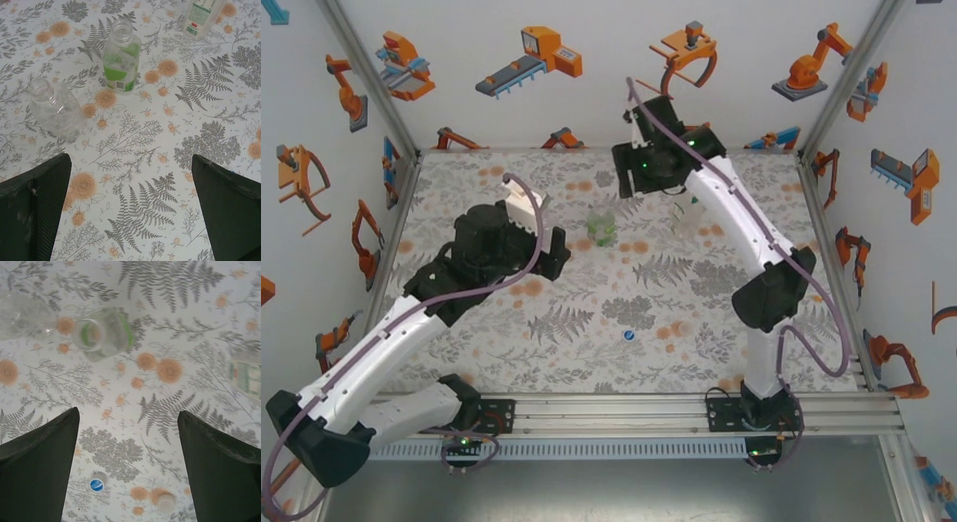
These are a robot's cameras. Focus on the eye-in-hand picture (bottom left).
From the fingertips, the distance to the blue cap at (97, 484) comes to 12.4in.
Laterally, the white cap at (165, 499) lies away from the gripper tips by 2.6in to the right.
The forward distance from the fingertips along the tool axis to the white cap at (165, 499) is 0.9in.
